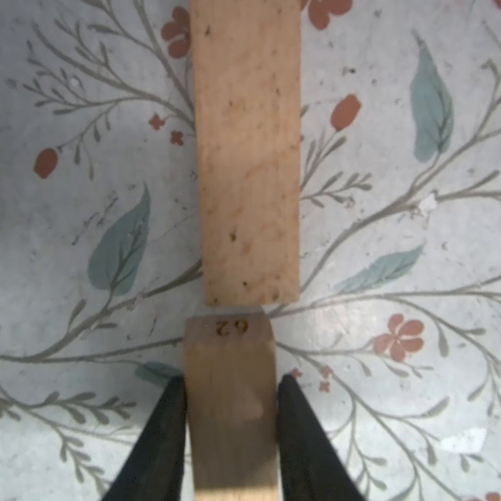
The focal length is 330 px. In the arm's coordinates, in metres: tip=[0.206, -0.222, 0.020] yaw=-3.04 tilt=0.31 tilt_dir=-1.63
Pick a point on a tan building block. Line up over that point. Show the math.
Tan building block: at (230, 412)
Spot straight below the gripper: (229, 392)
Gap right in the picture ≈ -0.001 m
Gap up in the picture ≈ 0.004 m
Picture right, in the arm's axes = (cos(yaw), sin(yaw)) = (cos(-3.04), sin(-3.04)) = (-0.995, -0.101)
Picture up, in the arm's axes = (-sin(yaw), cos(yaw)) = (0.101, -0.995)
Move = gap right × picture right + gap up × picture up = -0.001 × (-0.995, -0.101) + 0.004 × (0.101, -0.995) = (0.001, -0.004) m
New position = tip + move = (0.206, -0.222) + (0.001, -0.004) = (0.207, -0.226) m
Length of the move = √(0.001² + (-0.004)²) = 0.004 m
Already lined up (within 0.02 m)? 0.004 < 0.02, so yes
